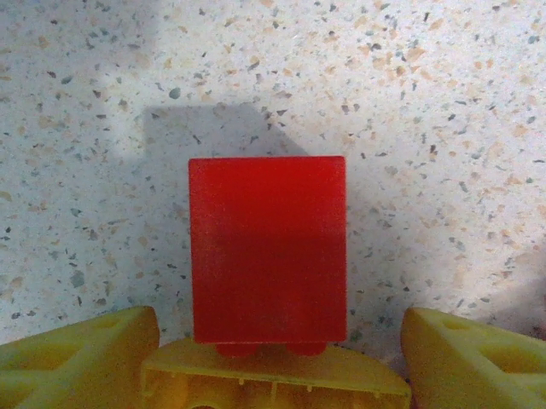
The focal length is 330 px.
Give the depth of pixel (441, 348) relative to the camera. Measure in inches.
2.8 in
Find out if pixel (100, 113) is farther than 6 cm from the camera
yes
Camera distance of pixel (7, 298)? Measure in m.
0.100 m
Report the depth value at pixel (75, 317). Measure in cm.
10.0 cm
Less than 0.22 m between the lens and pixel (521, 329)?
yes
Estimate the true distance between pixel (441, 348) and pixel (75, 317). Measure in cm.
10.1 cm
